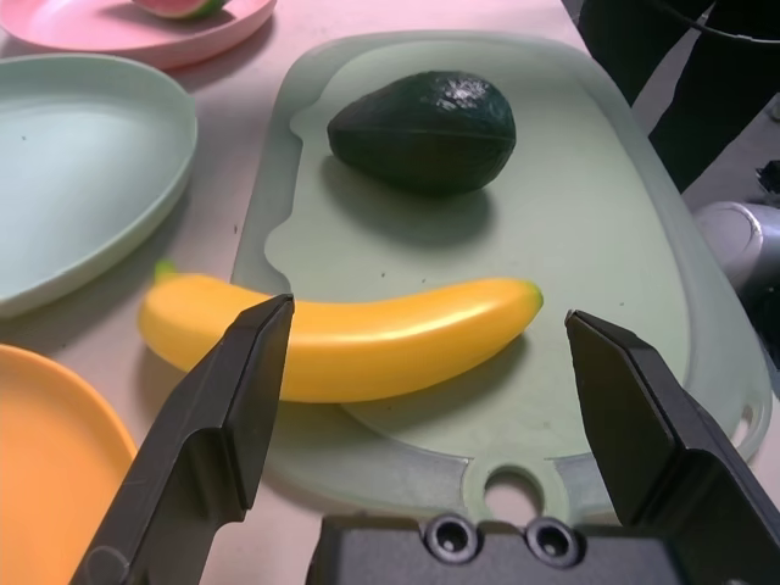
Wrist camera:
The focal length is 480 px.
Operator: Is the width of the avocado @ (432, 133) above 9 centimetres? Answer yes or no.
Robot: no
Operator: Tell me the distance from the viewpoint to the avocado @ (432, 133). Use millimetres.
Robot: approximately 201 millimetres
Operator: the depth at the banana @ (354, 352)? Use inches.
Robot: approximately 6.0 inches
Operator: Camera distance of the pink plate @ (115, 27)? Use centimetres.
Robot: approximately 35.2 centimetres
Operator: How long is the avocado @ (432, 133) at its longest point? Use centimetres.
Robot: approximately 8.8 centimetres
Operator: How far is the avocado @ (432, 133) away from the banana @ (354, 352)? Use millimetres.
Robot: approximately 104 millimetres
